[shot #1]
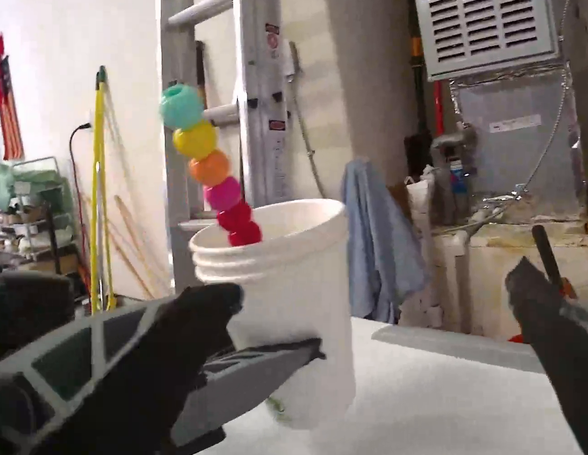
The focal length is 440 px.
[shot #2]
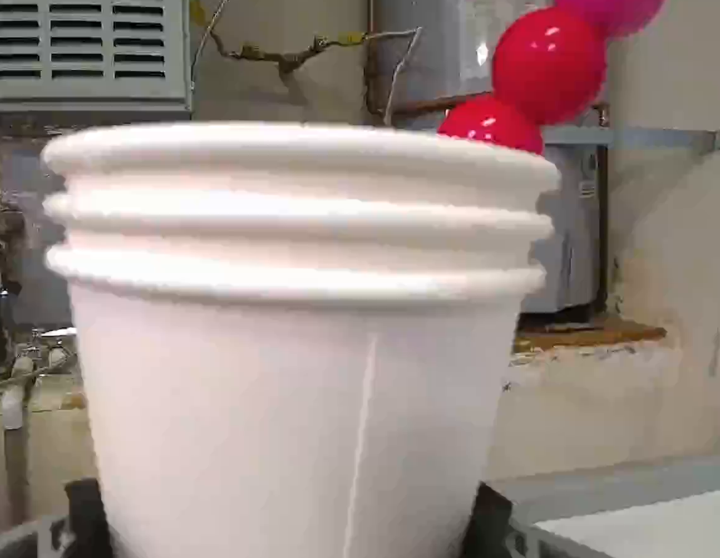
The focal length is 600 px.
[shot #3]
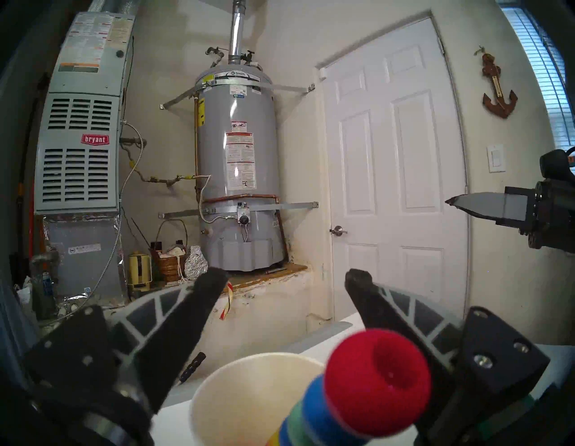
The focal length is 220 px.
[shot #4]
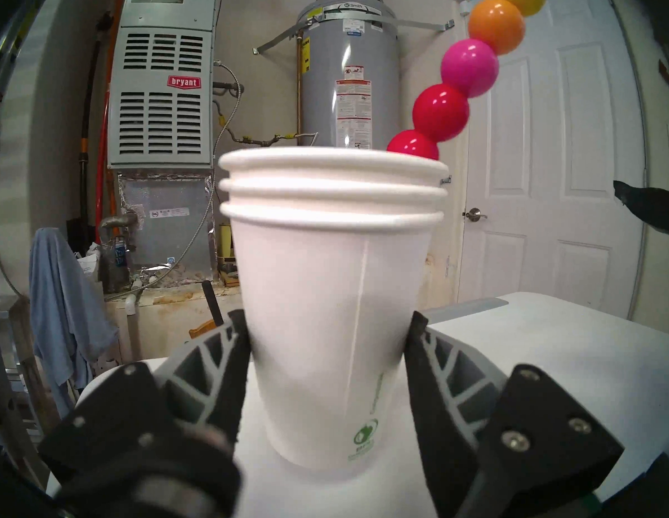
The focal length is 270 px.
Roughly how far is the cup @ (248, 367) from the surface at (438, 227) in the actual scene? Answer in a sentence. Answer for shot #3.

The straight-line distance between the cup @ (248, 367) and the surface at (438, 227) is 117 cm.

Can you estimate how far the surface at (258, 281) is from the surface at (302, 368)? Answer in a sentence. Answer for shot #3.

The vector from the surface at (302, 368) to the surface at (258, 281) has a length of 123 cm.

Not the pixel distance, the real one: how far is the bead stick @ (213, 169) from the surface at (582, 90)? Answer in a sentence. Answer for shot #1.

A straight line from the bead stick @ (213, 169) to the surface at (582, 90) would be 149 cm long.

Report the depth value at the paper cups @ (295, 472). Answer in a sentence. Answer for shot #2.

Measured from the camera, the paper cups @ (295, 472) are 7 cm away.

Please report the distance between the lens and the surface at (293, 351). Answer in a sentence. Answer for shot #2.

The photo places the surface at (293, 351) at a depth of 6 cm.

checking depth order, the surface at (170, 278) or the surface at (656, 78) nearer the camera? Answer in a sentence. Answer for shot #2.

Of the surface at (170, 278) and the surface at (656, 78), the camera is closer to the surface at (170, 278).

